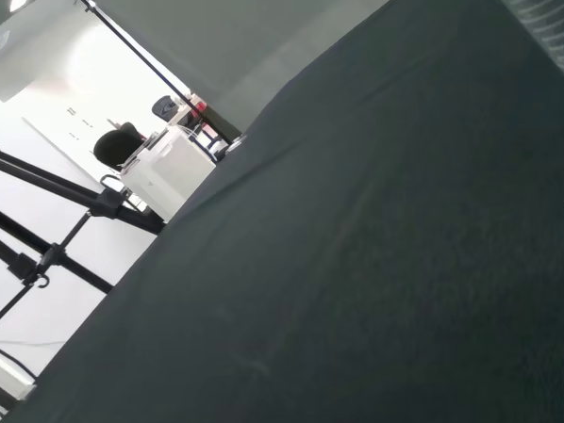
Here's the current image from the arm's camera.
the surface at 198,196 z distance from camera: 0.737 meters
larger camera distance the surface at 395,299 or the surface at 42,64: The surface at 42,64
the surface at 453,178 depth estimate: 0.240 meters
sensor-to-surface at 19,63 distance: 7.424 meters
the surface at 218,319 depth (from camera): 0.330 meters
viewer distance to the surface at 215,186: 0.697 meters
the surface at 453,178 to the surface at 215,186 straight line: 0.482 meters
line length the surface at 395,299 to the surface at 198,196: 0.554 meters
